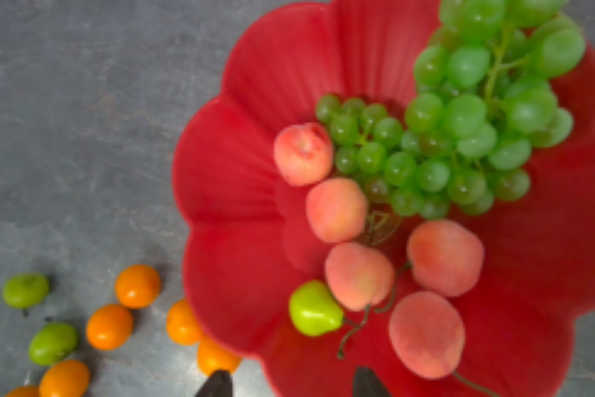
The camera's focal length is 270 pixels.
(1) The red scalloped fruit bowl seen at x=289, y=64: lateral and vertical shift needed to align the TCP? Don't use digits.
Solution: Left zero centimetres, then up ten centimetres.
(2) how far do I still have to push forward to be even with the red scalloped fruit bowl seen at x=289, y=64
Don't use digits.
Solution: Sixteen centimetres.
